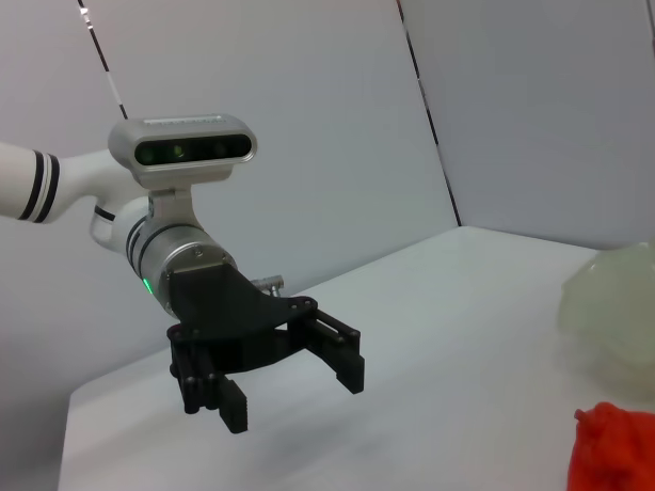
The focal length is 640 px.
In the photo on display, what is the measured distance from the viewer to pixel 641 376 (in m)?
0.47

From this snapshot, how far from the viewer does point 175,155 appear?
0.38 meters

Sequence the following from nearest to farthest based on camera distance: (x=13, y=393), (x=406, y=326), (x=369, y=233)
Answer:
1. (x=406, y=326)
2. (x=13, y=393)
3. (x=369, y=233)

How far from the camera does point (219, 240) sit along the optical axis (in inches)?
35.12

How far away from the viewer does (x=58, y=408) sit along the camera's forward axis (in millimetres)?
840

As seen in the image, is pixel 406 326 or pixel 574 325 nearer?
pixel 574 325

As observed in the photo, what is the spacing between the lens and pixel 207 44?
83.7 cm

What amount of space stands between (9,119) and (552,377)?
0.67m

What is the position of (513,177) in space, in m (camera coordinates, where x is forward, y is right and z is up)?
(0.823, 0.237, 0.086)

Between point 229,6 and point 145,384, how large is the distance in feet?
1.59

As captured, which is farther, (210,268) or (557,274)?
(557,274)

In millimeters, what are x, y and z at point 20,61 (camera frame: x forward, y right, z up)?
(773, -363, 218)

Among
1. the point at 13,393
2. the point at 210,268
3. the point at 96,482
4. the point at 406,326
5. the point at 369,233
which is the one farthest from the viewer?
the point at 369,233

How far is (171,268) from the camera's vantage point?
409 millimetres

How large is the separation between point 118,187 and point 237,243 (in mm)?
385

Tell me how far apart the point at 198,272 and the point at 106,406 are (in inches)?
16.05

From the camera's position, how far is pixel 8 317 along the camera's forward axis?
806mm

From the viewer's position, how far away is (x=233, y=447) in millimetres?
554

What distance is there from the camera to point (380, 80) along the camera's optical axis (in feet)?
3.01

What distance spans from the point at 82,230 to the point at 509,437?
0.60 metres

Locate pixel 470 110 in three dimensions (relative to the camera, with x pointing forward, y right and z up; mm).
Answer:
(853, 189, 178)

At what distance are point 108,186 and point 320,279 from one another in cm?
46.6

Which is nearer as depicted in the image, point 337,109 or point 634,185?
point 634,185
